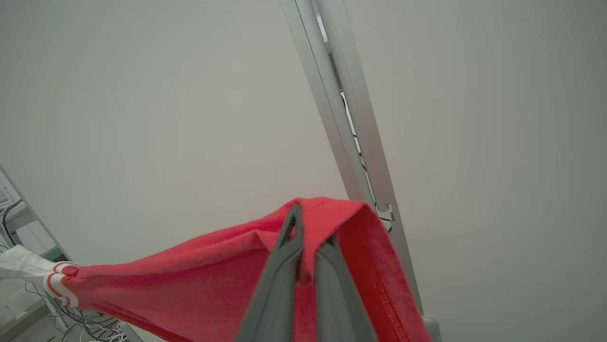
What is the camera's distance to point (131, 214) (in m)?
0.559

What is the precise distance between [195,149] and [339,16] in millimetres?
331

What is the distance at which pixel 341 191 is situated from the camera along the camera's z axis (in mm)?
385

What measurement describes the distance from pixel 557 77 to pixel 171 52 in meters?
0.550

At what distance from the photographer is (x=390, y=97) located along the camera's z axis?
0.326 metres

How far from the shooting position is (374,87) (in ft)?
1.076

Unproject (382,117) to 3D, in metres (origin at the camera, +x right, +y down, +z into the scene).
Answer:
(0.117, -0.076, 0.337)

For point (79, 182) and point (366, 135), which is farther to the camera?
point (79, 182)

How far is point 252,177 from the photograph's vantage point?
0.427 meters

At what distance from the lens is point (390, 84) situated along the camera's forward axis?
1.052 ft

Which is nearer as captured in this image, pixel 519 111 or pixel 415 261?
pixel 519 111

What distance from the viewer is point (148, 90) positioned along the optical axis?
43.5cm

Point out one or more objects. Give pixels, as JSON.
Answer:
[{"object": "cables", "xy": [80, 322]}]

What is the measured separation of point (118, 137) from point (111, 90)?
0.097 m

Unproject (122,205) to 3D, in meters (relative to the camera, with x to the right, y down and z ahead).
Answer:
(-0.435, 0.087, 0.560)

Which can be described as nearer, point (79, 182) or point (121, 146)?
point (121, 146)

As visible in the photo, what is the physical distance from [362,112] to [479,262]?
0.969ft

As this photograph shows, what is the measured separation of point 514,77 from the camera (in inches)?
10.68
